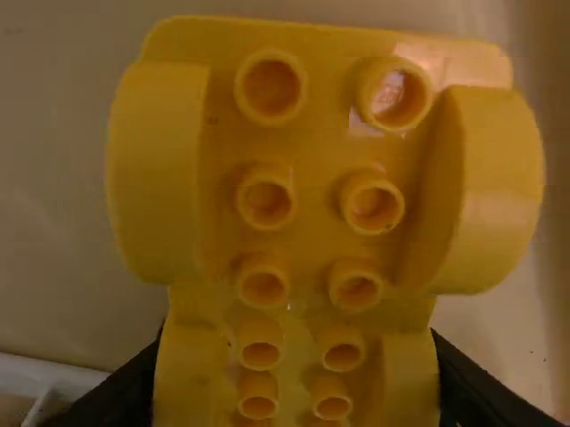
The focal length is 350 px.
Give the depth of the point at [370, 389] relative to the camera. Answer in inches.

around 2.9 inches

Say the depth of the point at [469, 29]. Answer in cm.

around 6.2 centimetres

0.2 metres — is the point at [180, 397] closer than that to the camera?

yes

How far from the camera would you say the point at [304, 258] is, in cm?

around 6.2 centimetres

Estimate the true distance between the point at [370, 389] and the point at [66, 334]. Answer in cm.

around 8.5 centimetres

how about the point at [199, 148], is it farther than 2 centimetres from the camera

yes

